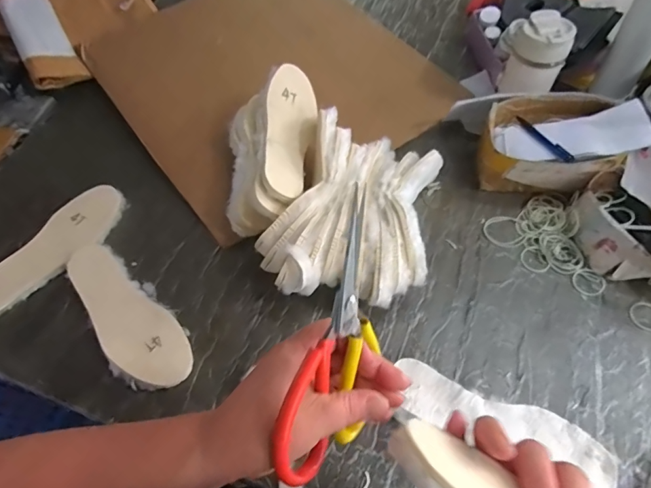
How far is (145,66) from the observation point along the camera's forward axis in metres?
0.838

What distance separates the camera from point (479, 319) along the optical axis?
591mm

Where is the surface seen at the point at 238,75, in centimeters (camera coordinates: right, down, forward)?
(-17.2, -33.3, 84.4)

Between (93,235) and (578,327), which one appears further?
(93,235)

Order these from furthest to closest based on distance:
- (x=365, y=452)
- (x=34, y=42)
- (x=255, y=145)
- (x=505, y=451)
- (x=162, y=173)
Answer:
(x=34, y=42) > (x=162, y=173) > (x=255, y=145) > (x=365, y=452) > (x=505, y=451)

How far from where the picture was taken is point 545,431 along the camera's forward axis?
19.64 inches

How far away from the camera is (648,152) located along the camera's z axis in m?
0.642

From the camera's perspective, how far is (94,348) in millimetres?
571

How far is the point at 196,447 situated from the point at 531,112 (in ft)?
2.276

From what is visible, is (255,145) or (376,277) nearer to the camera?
(376,277)

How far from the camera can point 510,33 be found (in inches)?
28.69

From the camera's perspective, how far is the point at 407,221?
566 millimetres

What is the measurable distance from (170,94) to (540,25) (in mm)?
661

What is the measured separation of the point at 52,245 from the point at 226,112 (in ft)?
1.327

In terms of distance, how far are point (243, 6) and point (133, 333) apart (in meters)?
0.667

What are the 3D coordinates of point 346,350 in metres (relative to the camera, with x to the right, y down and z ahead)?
(0.015, 0.075, 0.298)

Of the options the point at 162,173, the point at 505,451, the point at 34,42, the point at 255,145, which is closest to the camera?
the point at 505,451

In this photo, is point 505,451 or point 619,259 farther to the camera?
point 619,259

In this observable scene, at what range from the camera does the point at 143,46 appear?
2.766ft

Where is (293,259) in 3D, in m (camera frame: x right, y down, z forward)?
(-0.041, 0.020, 0.538)

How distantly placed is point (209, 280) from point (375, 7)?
722 mm

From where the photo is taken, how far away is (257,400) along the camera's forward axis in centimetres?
26.9

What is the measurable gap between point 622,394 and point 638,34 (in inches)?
21.29
